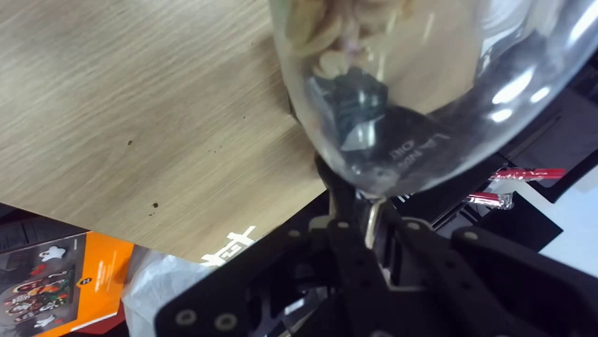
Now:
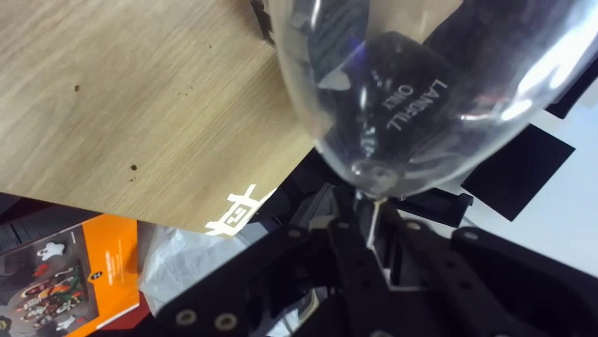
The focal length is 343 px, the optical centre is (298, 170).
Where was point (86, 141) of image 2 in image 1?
[124, 182]
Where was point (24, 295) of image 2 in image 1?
[16, 290]
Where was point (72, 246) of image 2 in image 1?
[71, 252]
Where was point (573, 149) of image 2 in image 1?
[561, 230]
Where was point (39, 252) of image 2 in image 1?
[41, 254]
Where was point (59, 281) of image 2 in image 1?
[51, 282]
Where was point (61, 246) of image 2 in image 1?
[63, 250]
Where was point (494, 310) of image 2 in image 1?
on the gripper
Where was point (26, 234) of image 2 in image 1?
[34, 235]
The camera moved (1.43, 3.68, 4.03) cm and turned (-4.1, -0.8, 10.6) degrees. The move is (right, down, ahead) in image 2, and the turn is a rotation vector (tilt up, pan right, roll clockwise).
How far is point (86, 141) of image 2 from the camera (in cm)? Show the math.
Same point in image 1: (124, 182)
Lens distortion: small
Without the rotation = (124, 182) rotated by (4.1, 0.8, -10.6) degrees = (133, 189)
Parallax in y = 189 − 141 = 48 px
Pixels from centre = 189 − 170 = 19 px
Depth = (focal length × move down − pixels from centre × move ahead) ÷ parallax = (343 × 3.68 − 19 × 4.03) ÷ 48 = (1262.24 − 76.57) ÷ 48 = 1185.67 ÷ 48 = 24.7 cm
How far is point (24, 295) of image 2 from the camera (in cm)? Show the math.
Same point in image 1: (16, 290)
Lens distortion: small
Without the rotation = (16, 290) rotated by (4.1, 0.8, -10.6) degrees = (55, 309)
Parallax in x = 55 − 24 = 31 px
Pixels from centre = 55 − 298 = -243 px
Depth = (focal length × move right − pixels from centre × move ahead) ÷ parallax = (343 × 1.43 − (-243) × 4.03) ÷ 31 = (490.49 − (-979.29)) ÷ 31 = 1469.78 ÷ 31 = 47.4 cm
